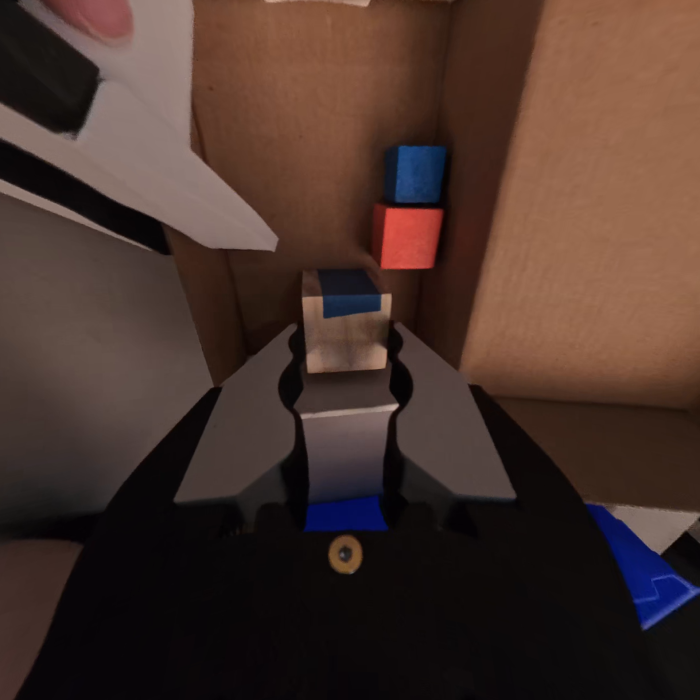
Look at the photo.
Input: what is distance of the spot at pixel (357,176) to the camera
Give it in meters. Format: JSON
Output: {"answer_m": 0.14}
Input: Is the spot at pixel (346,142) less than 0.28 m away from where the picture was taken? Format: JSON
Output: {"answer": true}
